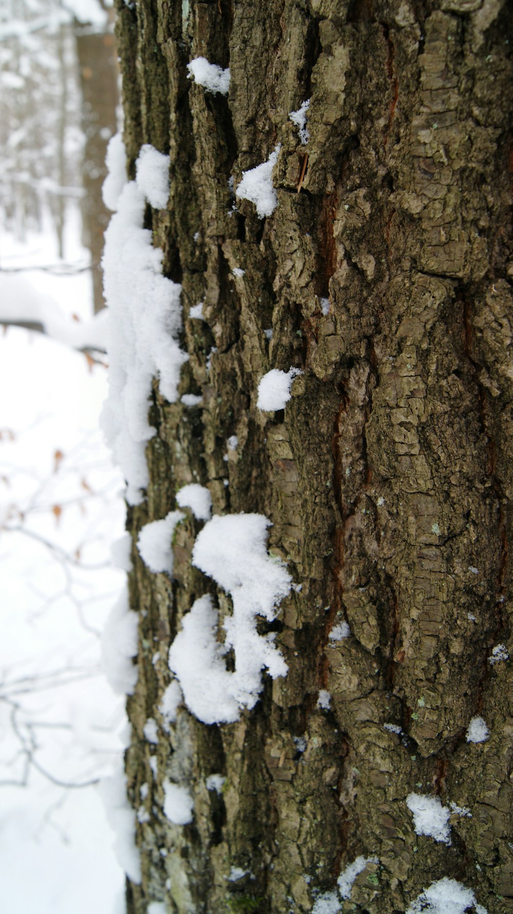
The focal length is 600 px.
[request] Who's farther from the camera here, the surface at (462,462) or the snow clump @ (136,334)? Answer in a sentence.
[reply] As for the surface at (462,462) and the snow clump @ (136,334), the farther away is the snow clump @ (136,334).
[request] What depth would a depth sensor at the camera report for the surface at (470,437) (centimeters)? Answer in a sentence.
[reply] Along the camera's viewing axis, the surface at (470,437) is 30.8 centimetres out.
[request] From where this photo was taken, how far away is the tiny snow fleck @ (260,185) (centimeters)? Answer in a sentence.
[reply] The z-distance from the camera to the tiny snow fleck @ (260,185) is 33.2 centimetres.
